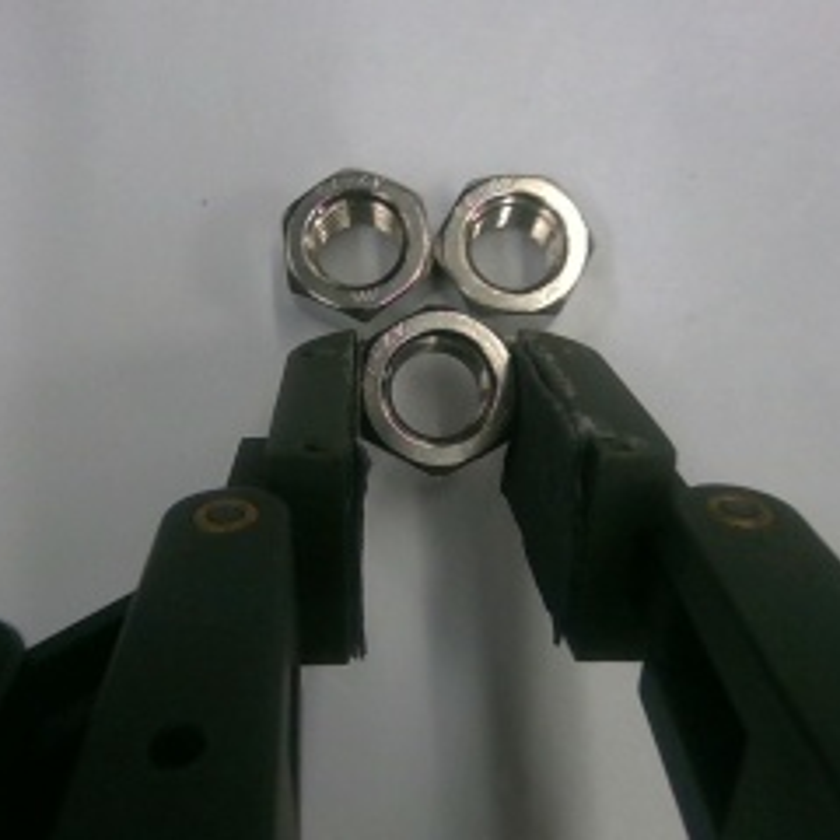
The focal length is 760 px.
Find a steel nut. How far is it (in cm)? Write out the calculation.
Location: (355, 201)
Endpoints: (285, 246), (428, 246)
Size in pixels = 428 - 285 = 143 px
True size ≈ 2.0 cm
Depth = focal length × true size / size in pixels = 760 × 2.0 / 143 = 10.6 cm
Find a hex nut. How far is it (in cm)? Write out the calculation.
Location: (505, 201)
Endpoints: (439, 246), (589, 246)
Size in pixels = 589 - 439 = 150 px
True size ≈ 2.1 cm
Depth = focal length × true size / size in pixels = 760 × 2.1 / 150 = 10.6 cm
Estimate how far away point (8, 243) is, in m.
0.12
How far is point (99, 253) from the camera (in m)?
0.12
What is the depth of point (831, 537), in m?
0.11
